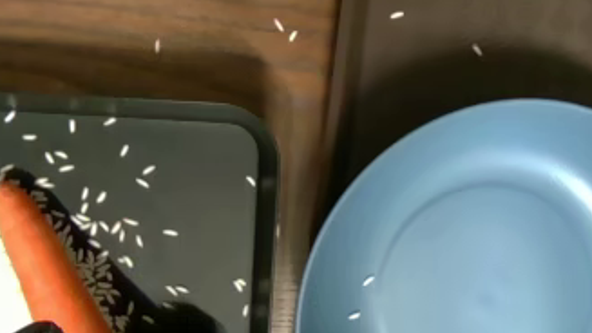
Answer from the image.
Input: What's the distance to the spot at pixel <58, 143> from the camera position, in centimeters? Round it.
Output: About 29 cm
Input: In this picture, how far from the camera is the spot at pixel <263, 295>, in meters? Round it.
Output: About 0.30 m
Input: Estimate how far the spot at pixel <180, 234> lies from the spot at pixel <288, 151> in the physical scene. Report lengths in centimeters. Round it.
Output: About 7 cm
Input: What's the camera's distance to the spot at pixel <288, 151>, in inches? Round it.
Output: About 12 in
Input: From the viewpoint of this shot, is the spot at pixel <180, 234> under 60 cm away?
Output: Yes
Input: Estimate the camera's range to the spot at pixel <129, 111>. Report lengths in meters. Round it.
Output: About 0.29 m
